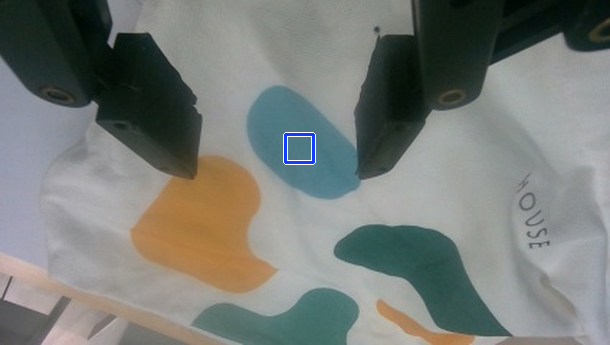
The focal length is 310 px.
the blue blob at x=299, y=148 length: 7.0cm.
